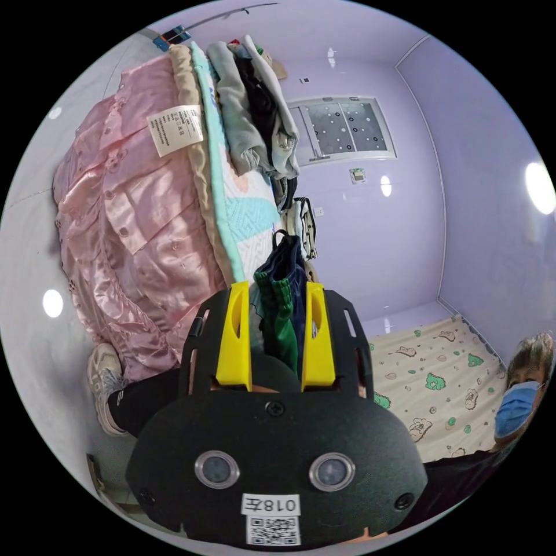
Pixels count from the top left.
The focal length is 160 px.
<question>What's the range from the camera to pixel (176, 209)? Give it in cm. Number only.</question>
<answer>28.8</answer>
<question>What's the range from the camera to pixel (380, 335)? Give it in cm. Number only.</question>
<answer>290.2</answer>
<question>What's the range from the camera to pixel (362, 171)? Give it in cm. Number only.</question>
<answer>229.4</answer>
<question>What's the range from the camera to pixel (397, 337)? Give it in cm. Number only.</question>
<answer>267.0</answer>
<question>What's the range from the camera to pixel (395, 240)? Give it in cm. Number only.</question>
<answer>274.1</answer>
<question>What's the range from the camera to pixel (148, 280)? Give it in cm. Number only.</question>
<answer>33.9</answer>
